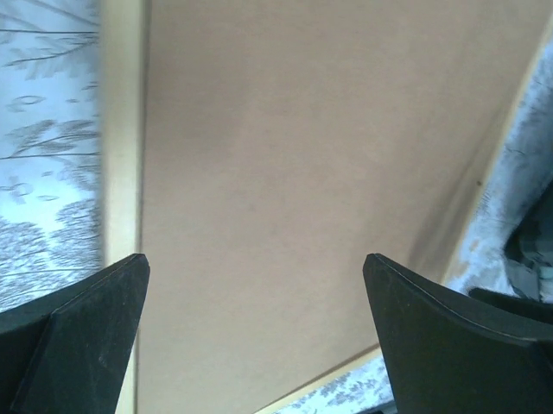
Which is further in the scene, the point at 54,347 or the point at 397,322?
the point at 397,322

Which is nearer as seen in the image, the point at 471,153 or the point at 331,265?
the point at 331,265

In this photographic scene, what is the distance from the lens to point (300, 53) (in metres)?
0.207

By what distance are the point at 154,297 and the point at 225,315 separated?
2.32 inches

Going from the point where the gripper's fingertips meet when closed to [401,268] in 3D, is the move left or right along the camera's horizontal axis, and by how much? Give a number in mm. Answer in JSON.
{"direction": "right", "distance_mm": 48}

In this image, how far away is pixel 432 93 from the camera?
0.298 m

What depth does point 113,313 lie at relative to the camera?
110 mm

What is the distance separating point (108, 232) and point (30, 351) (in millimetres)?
119

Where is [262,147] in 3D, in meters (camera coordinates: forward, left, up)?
(0.219, 0.009, 0.035)

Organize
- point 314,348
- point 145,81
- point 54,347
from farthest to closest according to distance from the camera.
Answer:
1. point 314,348
2. point 145,81
3. point 54,347

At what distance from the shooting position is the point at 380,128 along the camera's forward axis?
277 mm

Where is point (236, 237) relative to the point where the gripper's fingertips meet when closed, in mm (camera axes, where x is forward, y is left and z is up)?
(86, 18, 1)

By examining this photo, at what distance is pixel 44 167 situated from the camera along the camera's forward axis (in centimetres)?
16.2

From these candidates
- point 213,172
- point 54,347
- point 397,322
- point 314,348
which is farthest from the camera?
point 314,348

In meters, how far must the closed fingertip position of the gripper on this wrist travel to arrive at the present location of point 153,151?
0.079

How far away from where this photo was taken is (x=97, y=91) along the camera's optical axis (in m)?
0.163

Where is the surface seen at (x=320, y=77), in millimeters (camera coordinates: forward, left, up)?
(222, -26, 77)

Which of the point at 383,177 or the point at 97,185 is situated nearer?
the point at 97,185

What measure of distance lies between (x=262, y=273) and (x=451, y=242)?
0.287 m

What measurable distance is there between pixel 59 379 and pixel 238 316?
19.1cm

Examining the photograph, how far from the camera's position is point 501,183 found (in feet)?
1.613

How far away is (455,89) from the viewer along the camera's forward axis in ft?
1.038

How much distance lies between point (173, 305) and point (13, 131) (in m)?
0.127

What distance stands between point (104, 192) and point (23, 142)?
40mm

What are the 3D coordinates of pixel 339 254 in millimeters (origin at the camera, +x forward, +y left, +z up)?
(310, -52, -39)

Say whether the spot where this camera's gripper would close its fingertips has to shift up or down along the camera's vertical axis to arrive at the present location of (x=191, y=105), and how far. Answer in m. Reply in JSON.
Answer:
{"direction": "up", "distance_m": 0.071}

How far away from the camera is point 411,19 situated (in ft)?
0.826
